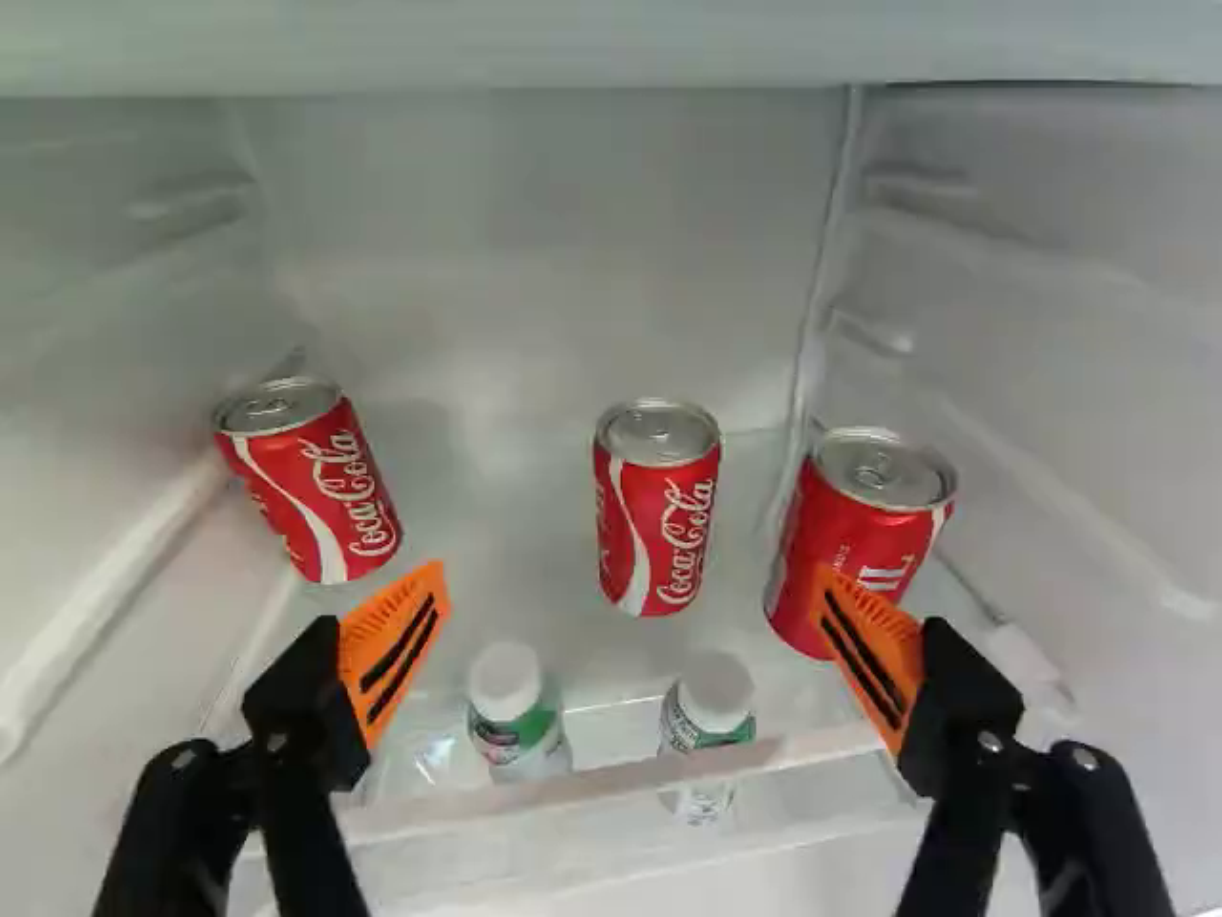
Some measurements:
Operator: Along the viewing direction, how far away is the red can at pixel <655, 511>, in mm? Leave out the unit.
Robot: 203
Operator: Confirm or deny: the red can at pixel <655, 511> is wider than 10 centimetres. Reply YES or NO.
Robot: NO
